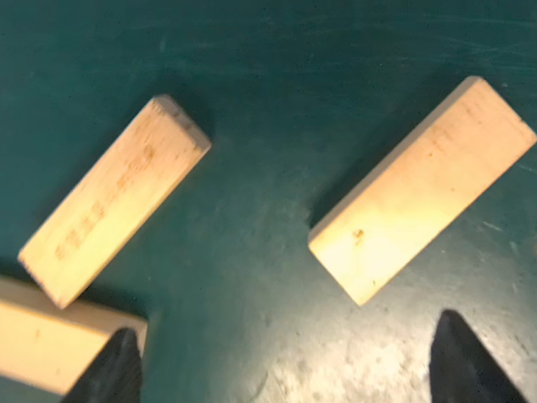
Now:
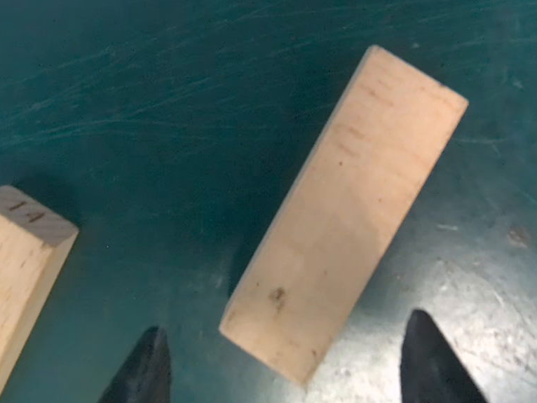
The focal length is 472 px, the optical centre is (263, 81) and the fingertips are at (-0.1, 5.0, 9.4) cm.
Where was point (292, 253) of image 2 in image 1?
[377, 207]
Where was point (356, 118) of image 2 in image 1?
[450, 125]
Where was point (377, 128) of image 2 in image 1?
[464, 137]
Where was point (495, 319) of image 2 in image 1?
[508, 304]
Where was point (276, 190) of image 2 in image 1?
[367, 160]
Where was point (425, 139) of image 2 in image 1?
[498, 155]
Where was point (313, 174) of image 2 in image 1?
[408, 156]
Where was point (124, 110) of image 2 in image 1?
[268, 67]
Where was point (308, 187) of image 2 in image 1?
[402, 164]
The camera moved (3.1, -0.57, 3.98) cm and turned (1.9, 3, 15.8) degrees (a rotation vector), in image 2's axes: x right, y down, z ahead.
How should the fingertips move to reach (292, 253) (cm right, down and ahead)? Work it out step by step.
Same point in image 1: (377, 207)
Lens distortion: small
Without the rotation = (377, 207) rotated by (-1.9, -3, -15.8) degrees = (384, 190)
Disparity in x = 384 - 292 = 92 px
Pixels from centre = 384 - 263 = 121 px
Depth = (focal length * move right - pixels from centre * move ahead) / disparity = (472 * 3.1 - 121 * 3.98) / 92 = (1463.2 - 481.58) / 92 = 981.62 / 92 = 10.7 cm
Right of the camera ~ 0.7 cm
Down from the camera ~ 3.6 cm
From the fingertips = (right, down, depth) - fingertips = (0.7, 3.6, 10.7) - (-0.1, 5.0, 9.4) = (0.8, -1.4, 1.3) cm
Between the fingers? no
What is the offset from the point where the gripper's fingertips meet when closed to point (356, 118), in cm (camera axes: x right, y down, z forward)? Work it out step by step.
Same point in image 1: (450, 125)
Lens distortion: small
Without the rotation = (450, 125) rotated by (-1.9, -3, -15.8) degrees = (429, 91)
Disparity in x = 429 - 356 = 73 px
Pixels from centre = 429 - 263 = 166 px
Depth = (focal length * move right - pixels from centre * move ahead) / disparity = (472 * 3.1 - 166 * 3.98) / 73 = (1463.2 - 660.68) / 73 = 802.52 / 73 = 11.0 cm
Right of the camera = (x - centre x) * depth / focal length = (356 - 263) * 11.0 / 472 = 2.2 cm
Down from the camera = (y - centre y) * depth / focal length = (118 - 81) * 11.0 / 472 = 0.9 cm
From the fingertips = (right, down, depth) - fingertips = (2.2, 0.9, 11.0) - (-0.1, 5.0, 9.4) = (2.3, -4.1, 1.6) cm
Between the fingers? no
